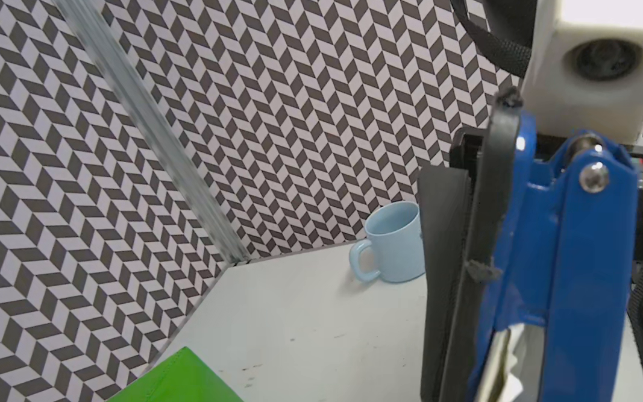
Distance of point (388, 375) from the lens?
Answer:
48.7 cm
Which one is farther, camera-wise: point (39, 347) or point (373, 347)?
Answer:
Point (39, 347)
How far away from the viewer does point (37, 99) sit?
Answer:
72.3 cm
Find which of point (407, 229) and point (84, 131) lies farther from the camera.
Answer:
Point (84, 131)
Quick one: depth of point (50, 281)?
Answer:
67.5 cm
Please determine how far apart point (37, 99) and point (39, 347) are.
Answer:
31.5 cm
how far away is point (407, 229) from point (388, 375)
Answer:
19.9 cm
